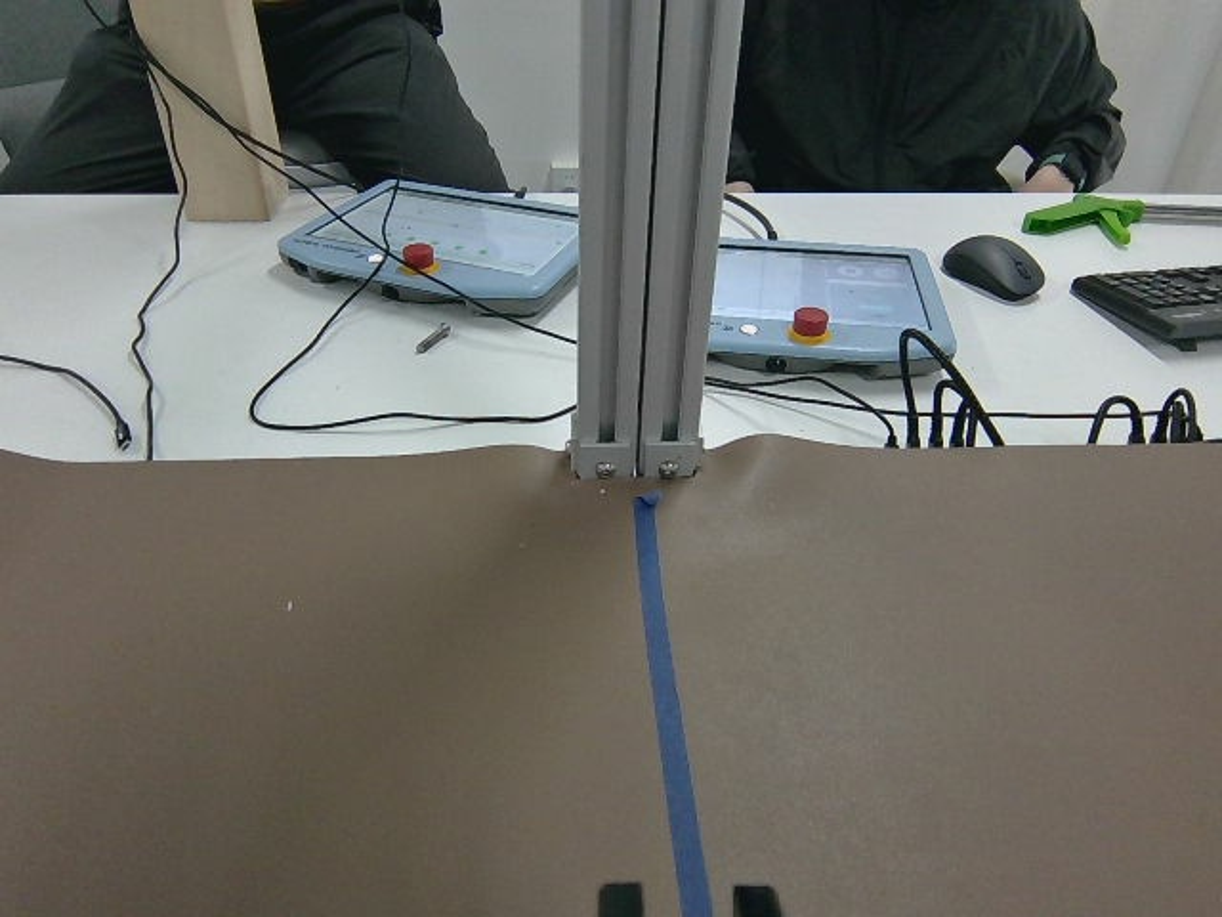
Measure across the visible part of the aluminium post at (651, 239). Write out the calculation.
Actual span ≈ 6.1 cm
Opposite edges: (580, 237), (720, 241)
Apparent span = sqrt((720 - 580)^2 + (241 - 237)^2) = 140 px
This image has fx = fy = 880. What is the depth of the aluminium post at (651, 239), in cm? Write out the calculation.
Distance from the camera = focal length * actual span / apparent span = 880 * 6.1 / 140 = 38.3 cm
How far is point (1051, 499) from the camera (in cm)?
46.3
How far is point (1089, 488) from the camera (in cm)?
47.1
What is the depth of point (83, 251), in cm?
93.6
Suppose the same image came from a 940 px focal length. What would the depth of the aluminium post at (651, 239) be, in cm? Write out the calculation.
Distance from the camera = focal length * actual span / apparent span = 940 * 6.1 / 140 = 41.0 cm
